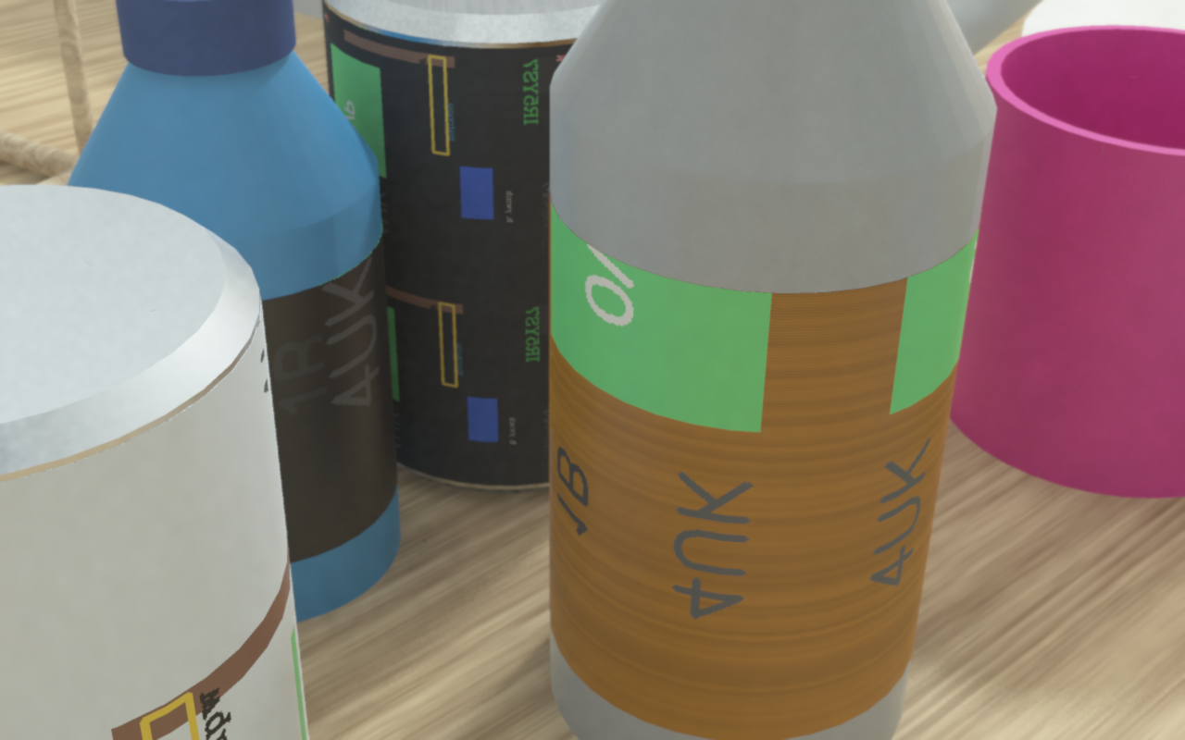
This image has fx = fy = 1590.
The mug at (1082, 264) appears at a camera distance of 0.33 m.
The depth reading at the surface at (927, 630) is 0.32 m.
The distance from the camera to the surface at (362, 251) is 0.29 m.
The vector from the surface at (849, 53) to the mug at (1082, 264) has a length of 0.14 m.
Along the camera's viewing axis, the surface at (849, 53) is 0.22 m out.
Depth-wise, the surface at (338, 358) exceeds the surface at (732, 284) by 0.07 m.
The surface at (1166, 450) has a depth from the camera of 0.35 m.
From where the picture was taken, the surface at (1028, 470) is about 0.36 m away.
